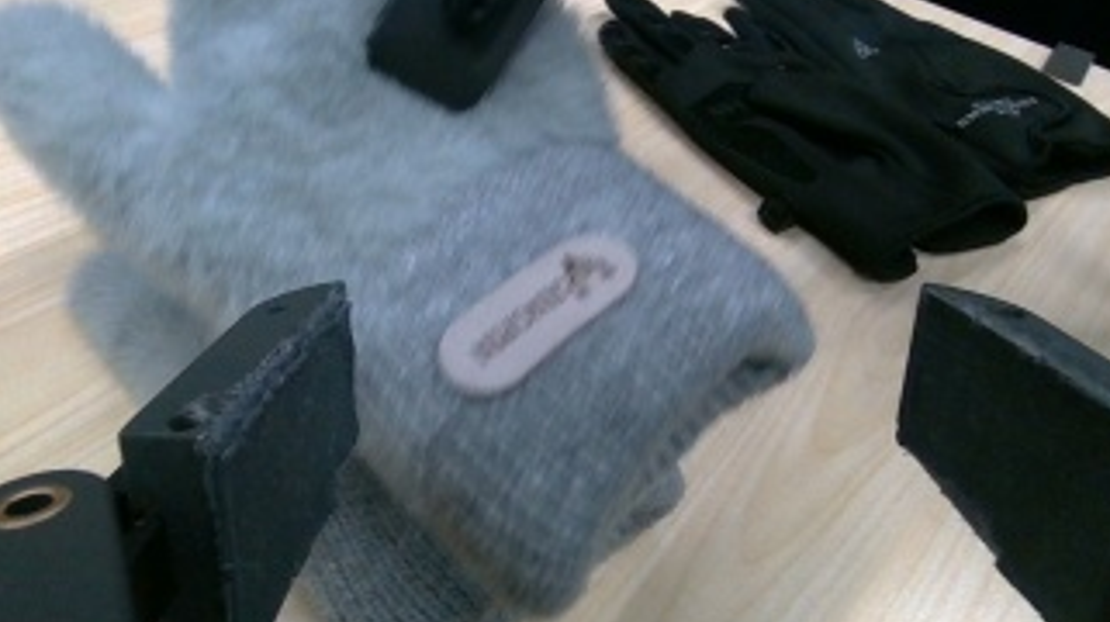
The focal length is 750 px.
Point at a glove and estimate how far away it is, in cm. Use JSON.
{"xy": [855, 174], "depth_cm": 29.3}
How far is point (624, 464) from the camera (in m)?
0.117
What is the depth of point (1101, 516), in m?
0.068
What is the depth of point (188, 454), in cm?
6.3
